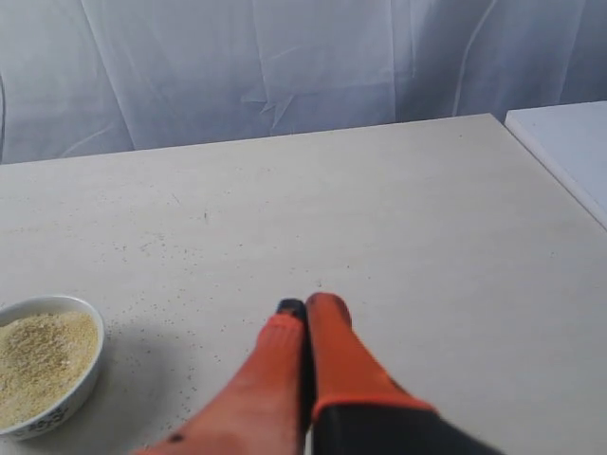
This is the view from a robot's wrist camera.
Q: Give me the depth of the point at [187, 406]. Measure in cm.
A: 38.3 centimetres.
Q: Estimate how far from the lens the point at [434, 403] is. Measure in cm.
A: 37.6 centimetres.
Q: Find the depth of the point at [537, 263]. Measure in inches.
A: 19.3 inches.
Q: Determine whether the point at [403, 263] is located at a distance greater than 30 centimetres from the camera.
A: Yep.
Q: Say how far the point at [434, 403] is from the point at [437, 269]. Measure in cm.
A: 15.0 centimetres.
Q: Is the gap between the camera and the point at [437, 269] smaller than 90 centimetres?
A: Yep.
